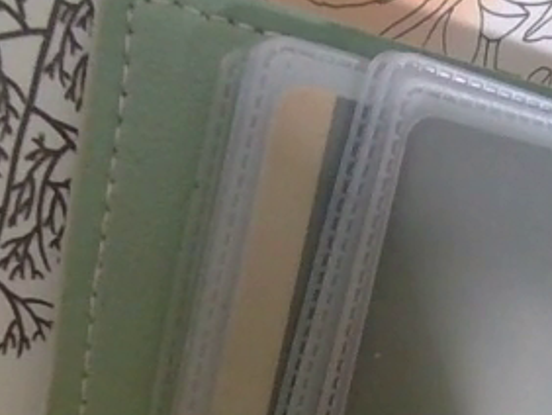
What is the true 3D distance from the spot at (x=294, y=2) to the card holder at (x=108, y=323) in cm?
Around 4.3 cm.
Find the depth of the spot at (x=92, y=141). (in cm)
That's 8.6 cm.
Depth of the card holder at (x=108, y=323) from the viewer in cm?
Around 8.9 cm.
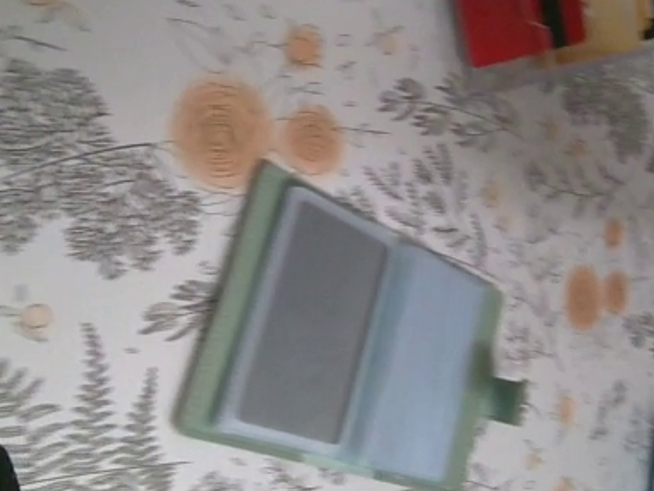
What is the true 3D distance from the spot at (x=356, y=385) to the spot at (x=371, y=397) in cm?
Around 1.1 cm.
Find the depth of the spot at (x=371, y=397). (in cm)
That's 28.1 cm.
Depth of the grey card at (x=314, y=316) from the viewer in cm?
Around 26.2 cm.
